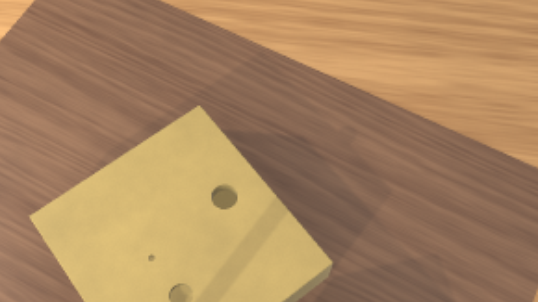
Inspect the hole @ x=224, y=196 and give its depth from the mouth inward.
0.4 inches
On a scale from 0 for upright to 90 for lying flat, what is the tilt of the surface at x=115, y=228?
90 deg
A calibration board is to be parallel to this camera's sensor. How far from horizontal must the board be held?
26 deg
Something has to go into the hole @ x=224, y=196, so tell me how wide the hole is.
0.7 inches
